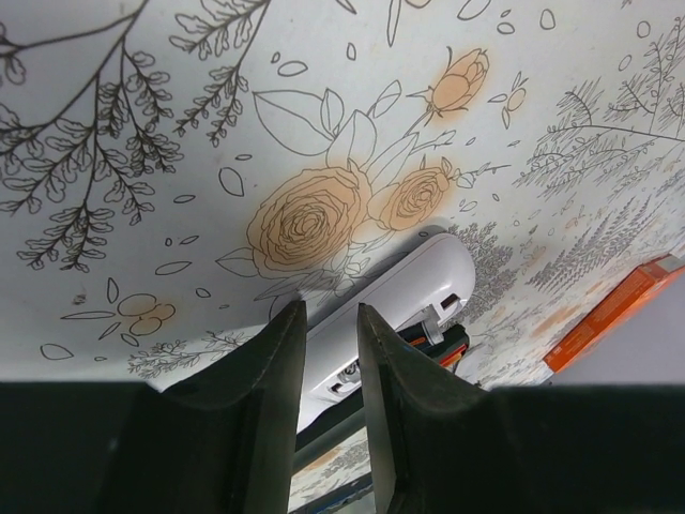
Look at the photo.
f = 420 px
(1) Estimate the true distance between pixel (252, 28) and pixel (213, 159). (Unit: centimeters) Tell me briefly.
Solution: It comes to 2.7 centimeters.
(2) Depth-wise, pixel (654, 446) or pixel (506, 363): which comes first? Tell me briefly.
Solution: Pixel (654, 446) is closer to the camera.
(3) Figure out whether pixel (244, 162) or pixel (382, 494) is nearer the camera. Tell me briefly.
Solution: Pixel (382, 494) is nearer the lens.
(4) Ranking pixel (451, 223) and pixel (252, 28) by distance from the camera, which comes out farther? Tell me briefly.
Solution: Pixel (451, 223) is the more distant one.
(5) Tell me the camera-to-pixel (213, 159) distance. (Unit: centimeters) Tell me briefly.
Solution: The depth is 9.0 centimeters.
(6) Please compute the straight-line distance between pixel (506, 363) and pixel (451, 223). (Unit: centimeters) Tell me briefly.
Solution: I get 33.1 centimeters.
